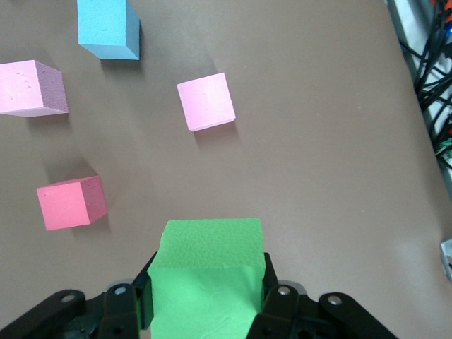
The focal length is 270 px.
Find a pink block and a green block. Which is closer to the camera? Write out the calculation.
Pink block: pixel (32, 87), depth ≈ 34.7 cm
Green block: pixel (206, 271), depth ≈ 12.3 cm
Depths: 12.3 < 34.7
Closer: green block
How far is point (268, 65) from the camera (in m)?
0.407
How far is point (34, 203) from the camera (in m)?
0.423
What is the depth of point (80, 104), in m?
0.407
